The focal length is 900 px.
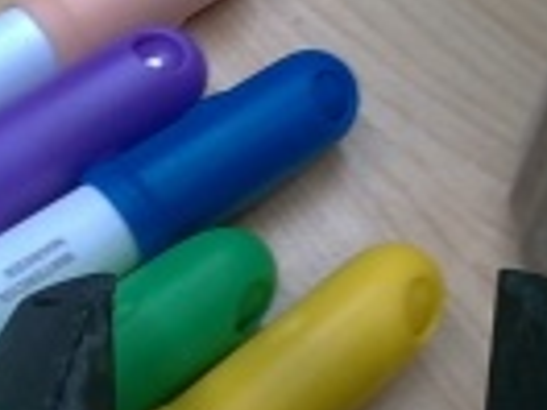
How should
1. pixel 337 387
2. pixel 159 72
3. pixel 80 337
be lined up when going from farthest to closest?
pixel 159 72, pixel 337 387, pixel 80 337

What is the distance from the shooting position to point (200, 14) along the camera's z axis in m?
0.166

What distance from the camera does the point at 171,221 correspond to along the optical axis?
127 mm

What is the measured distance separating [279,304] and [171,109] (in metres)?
0.034

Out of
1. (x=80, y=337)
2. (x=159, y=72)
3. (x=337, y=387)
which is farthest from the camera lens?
(x=159, y=72)

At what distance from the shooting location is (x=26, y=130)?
0.128 metres

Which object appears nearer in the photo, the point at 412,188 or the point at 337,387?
the point at 337,387

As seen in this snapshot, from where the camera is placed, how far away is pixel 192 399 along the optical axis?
111 mm

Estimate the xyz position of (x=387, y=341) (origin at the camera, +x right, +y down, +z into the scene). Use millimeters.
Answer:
(15, 18, 120)

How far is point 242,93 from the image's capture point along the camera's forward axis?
13.9 centimetres

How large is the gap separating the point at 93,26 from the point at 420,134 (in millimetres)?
58

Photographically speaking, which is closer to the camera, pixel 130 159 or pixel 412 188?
pixel 130 159

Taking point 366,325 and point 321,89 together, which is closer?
point 366,325

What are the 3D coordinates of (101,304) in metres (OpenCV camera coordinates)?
(-0.017, 0.010, 0.086)

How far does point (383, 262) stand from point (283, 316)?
0.61 inches

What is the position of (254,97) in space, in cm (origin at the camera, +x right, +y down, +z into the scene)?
(-0.3, -1.6, 13.8)

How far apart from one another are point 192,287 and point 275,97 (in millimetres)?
36

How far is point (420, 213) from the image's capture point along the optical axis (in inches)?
5.83

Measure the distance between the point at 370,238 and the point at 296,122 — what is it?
2.2 centimetres

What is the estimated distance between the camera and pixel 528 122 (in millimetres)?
162

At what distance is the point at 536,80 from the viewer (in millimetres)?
167

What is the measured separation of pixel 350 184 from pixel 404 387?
0.036 meters

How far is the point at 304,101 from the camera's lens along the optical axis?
0.140 m
